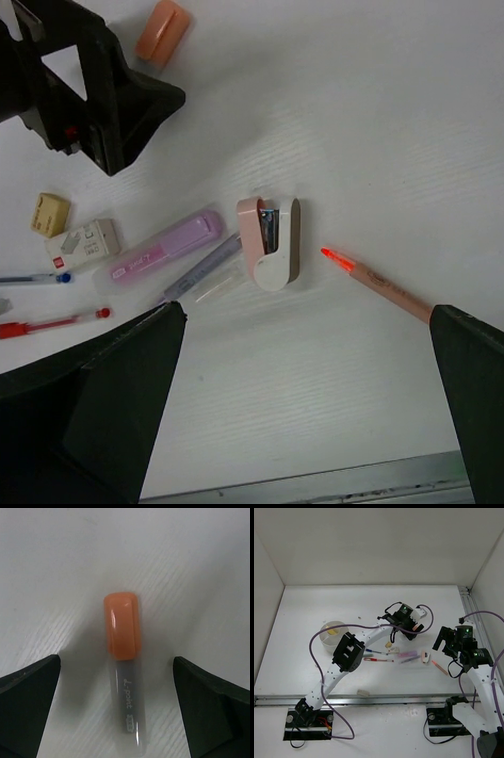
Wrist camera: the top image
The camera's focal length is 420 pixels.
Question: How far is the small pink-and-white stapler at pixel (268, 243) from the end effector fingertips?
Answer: I'd put it at 14.4cm.

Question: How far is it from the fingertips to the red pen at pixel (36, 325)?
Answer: The red pen at pixel (36, 325) is 32.3cm away.

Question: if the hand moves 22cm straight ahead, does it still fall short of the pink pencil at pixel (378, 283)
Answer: no

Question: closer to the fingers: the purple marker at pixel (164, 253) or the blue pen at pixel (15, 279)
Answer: The purple marker is the nearer one.

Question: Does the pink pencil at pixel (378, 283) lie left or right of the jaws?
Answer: Going by the photo, right.

